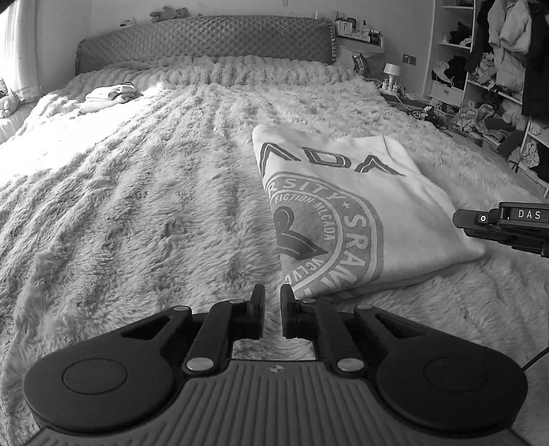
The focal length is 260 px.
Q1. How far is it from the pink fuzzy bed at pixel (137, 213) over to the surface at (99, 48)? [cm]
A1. 204.3 centimetres

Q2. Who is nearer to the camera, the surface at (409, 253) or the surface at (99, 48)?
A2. the surface at (409, 253)

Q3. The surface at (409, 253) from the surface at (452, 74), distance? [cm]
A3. 271.7 centimetres

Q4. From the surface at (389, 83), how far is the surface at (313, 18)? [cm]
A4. 98.9 centimetres

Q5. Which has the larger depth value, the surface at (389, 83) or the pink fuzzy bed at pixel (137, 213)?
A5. the surface at (389, 83)

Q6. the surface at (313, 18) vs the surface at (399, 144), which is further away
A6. the surface at (313, 18)

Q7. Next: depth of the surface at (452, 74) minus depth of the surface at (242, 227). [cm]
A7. 148.4 centimetres

